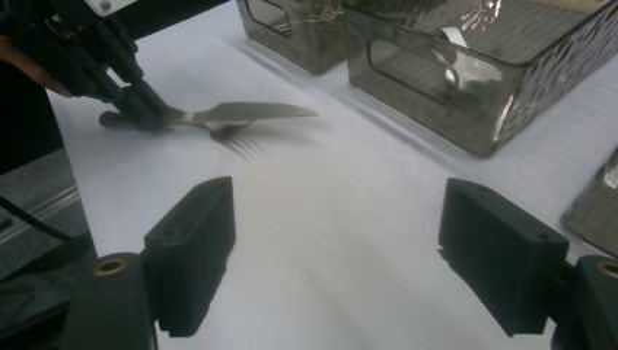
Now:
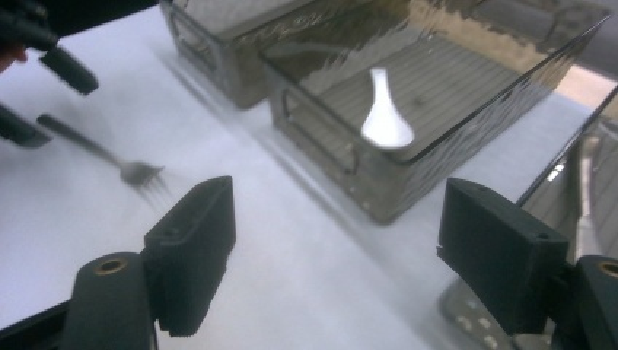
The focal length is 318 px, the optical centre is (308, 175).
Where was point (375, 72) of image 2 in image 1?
[447, 30]
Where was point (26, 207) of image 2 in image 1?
[128, 167]
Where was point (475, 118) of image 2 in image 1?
[587, 27]
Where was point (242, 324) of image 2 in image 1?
[352, 251]
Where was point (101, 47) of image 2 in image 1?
[175, 41]
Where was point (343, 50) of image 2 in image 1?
[414, 8]
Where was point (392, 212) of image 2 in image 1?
[496, 138]
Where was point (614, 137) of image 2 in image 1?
out of view
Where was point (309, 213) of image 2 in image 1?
[402, 153]
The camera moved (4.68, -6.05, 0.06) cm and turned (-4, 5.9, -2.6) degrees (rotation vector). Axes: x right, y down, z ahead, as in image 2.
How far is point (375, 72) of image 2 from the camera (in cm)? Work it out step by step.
In image 1: (447, 30)
Lens distortion: small
Without the rotation = (447, 30) rotated by (4, -5.9, 2.6) degrees = (420, 15)
Disparity in y = 15 − 72 = -57 px
Pixels from centre = 15 − 175 = -160 px
Depth = (focal length × move down − pixels from centre × move ahead) ÷ disparity = (318 × (-6.05) − (-160) × 0.06) ÷ (-57) = (-1923.9 − (-9.6)) ÷ (-57) = -1914.3 ÷ (-57) = 33.6 cm
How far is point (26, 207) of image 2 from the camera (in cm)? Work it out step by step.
In image 1: (128, 167)
Lens distortion: small
Without the rotation = (128, 167) rotated by (4, -5.9, 2.6) degrees = (82, 134)
Disparity in y = 134 − 207 = -73 px
Pixels from centre = 134 − 175 = -41 px
Depth = (focal length × move down − pixels from centre × move ahead) ÷ disparity = (318 × (-6.05) − (-41) × 0.06) ÷ (-73) = (-1923.9 − (-2.46)) ÷ (-73) = -1921.44 ÷ (-73) = 26.3 cm
